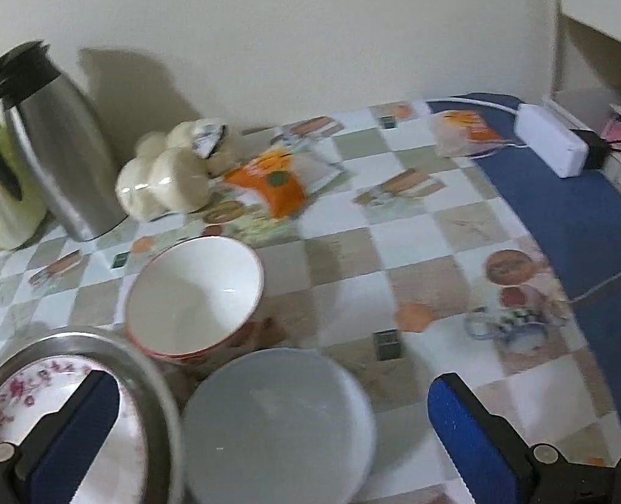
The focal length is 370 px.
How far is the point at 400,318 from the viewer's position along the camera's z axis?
0.949 feet

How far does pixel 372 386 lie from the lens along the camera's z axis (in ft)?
0.839

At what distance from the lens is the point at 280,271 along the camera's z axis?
1.132 feet

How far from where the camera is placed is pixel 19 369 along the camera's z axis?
0.235m

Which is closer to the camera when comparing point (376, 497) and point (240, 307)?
point (376, 497)

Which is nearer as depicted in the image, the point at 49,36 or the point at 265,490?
the point at 265,490

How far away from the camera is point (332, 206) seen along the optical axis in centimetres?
39.7

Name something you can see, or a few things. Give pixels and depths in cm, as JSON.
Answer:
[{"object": "steel jug", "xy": [58, 153], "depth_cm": 36.3}, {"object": "red-rimmed bowl", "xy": [197, 297], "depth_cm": 32.6}, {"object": "steel basin", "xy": [155, 418], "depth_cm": 20.6}, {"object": "plain white plate", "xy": [278, 436], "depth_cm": 23.1}, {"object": "flowered plate", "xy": [113, 482], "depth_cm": 19.9}]

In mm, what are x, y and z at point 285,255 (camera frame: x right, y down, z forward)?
(-24, 3, 358)

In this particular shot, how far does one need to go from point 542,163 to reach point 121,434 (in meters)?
0.524

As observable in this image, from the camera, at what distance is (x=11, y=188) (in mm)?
315

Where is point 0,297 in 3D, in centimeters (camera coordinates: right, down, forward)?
(-43.4, 6.2, 38.7)

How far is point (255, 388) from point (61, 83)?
40.3 centimetres

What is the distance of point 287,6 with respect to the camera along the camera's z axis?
1.355 ft

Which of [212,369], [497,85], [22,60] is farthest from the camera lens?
[497,85]

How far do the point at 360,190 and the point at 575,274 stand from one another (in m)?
0.245

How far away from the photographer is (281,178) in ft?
1.266

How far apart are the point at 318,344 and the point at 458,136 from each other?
29.4 centimetres
